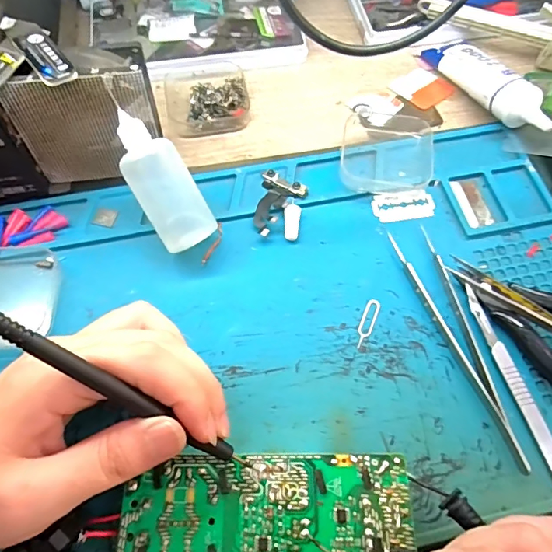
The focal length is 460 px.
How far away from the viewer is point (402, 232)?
0.30 m

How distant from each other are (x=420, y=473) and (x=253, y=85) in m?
0.30

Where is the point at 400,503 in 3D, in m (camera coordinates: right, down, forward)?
(0.058, 0.105, 0.212)

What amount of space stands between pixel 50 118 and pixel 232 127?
129 millimetres

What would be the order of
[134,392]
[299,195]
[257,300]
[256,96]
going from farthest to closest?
[256,96] > [299,195] > [257,300] > [134,392]

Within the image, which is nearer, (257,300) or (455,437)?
(455,437)

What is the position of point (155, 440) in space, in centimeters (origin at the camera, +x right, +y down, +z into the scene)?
(-4.7, 6.5, 18.0)

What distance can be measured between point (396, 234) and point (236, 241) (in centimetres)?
10.6

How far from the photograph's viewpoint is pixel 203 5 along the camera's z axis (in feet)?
1.33

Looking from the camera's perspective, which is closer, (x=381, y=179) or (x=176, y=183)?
(x=176, y=183)

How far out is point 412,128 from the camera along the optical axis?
35.3 centimetres

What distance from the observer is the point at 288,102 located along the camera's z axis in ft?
1.20

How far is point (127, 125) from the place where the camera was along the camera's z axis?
26.2 cm

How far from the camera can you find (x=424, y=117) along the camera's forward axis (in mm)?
357

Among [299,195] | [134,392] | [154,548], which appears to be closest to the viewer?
[134,392]

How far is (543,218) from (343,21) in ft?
0.80

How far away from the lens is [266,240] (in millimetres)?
303

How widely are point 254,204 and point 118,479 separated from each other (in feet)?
0.63

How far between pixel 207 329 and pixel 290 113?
19.0cm

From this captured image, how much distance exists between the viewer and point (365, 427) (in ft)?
0.82

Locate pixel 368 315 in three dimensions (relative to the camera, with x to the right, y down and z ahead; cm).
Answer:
(5.6, 2.4, 27.9)

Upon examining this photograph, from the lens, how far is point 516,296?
27.5cm

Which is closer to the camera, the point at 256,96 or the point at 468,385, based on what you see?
the point at 468,385
